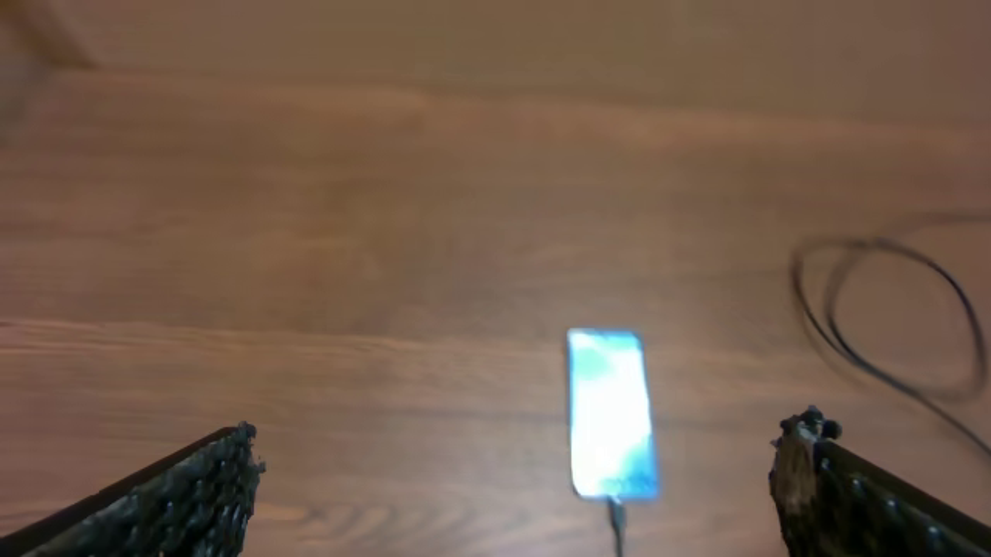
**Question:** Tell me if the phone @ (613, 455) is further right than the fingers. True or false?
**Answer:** True.

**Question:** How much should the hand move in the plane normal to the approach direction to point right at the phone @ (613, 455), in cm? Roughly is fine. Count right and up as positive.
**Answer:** [11, -28]

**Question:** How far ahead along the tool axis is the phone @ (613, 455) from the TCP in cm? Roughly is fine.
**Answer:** 27

